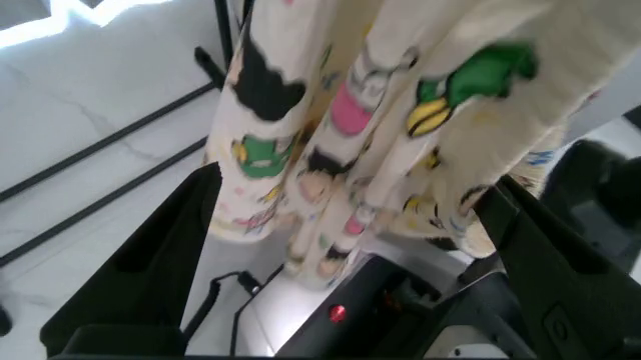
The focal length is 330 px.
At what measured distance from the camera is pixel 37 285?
726 millimetres

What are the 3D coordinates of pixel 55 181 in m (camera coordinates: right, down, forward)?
(-0.656, 0.000, 0.808)

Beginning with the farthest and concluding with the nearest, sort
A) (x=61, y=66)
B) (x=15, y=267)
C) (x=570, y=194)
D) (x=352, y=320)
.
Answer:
(x=61, y=66) > (x=15, y=267) > (x=352, y=320) > (x=570, y=194)

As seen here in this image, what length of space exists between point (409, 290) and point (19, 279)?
84.3 cm

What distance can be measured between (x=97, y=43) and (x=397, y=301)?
3.574 ft

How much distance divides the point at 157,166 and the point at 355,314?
2.088 ft

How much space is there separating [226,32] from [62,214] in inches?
23.31

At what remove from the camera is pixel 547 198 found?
41.3 cm

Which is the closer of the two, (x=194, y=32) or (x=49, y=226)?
(x=49, y=226)

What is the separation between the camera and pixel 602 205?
40.8 cm

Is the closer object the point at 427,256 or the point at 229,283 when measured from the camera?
the point at 427,256

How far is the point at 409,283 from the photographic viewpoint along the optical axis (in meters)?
0.606

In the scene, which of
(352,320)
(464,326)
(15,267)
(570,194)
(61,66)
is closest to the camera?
(464,326)

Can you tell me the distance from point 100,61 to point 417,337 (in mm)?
1088

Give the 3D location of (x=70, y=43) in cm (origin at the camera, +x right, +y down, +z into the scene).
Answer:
(-73.0, -40.8, 95.4)

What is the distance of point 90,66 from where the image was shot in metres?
0.940

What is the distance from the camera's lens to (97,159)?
2.778 feet

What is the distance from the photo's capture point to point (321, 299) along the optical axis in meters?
0.556

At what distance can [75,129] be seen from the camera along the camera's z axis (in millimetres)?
869

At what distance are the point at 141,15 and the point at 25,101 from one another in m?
0.418

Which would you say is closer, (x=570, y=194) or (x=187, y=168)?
(x=570, y=194)

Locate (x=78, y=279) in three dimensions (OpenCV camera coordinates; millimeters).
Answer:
(-548, 225, 741)

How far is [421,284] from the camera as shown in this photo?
59.8 centimetres
